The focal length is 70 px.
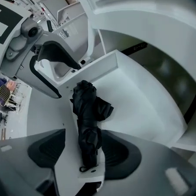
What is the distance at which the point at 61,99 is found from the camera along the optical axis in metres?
0.26

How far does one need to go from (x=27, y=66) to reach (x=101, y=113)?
0.23 metres

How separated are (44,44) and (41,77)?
0.08 m

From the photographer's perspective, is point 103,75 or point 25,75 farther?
point 103,75

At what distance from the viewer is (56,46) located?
11.1 cm

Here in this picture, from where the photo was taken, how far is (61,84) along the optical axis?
0.27 meters

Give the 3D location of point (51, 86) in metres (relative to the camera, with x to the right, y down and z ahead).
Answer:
(-0.095, -0.025, 0.114)

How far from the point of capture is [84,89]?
22.3cm

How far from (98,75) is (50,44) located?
0.25 meters

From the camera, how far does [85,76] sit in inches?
11.81

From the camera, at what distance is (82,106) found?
0.20m

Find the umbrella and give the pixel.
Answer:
(87, 109)

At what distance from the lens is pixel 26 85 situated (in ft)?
4.88

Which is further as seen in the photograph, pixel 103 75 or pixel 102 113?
pixel 103 75

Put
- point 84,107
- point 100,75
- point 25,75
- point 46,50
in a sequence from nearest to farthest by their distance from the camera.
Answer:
point 25,75, point 46,50, point 84,107, point 100,75

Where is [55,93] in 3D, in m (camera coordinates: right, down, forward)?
(-0.090, -0.009, 0.120)

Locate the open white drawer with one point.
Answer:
(108, 61)

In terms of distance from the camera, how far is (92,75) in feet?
1.01

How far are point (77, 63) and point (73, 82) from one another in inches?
6.13
